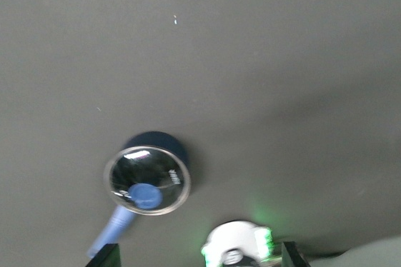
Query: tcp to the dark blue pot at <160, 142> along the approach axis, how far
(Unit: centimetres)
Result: Roughly 42.3 cm
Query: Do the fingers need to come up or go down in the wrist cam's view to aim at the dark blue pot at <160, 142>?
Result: Up
